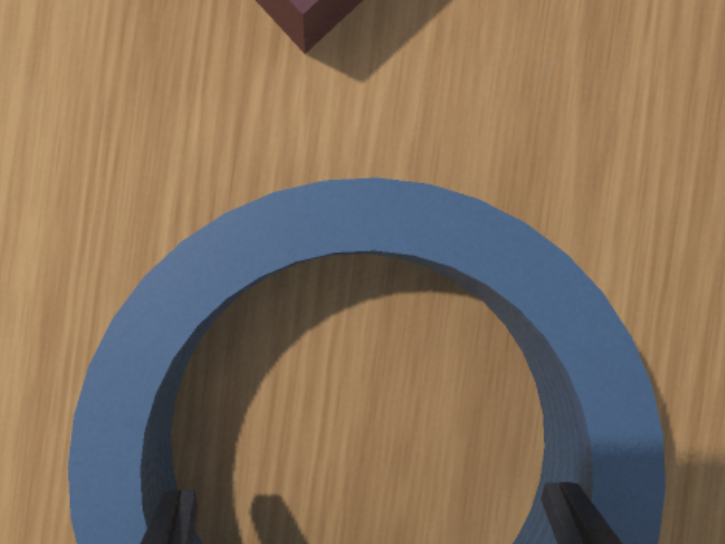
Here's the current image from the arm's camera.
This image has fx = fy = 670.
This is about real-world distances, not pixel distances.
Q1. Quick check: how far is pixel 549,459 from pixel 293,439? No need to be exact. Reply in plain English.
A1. About 2 inches.

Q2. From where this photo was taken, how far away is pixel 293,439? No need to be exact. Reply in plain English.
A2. Estimated at 5 inches.

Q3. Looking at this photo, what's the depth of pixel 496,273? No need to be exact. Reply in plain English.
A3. I'd estimate 4 inches.

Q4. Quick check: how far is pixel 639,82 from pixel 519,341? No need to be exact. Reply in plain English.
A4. Around 2 inches.

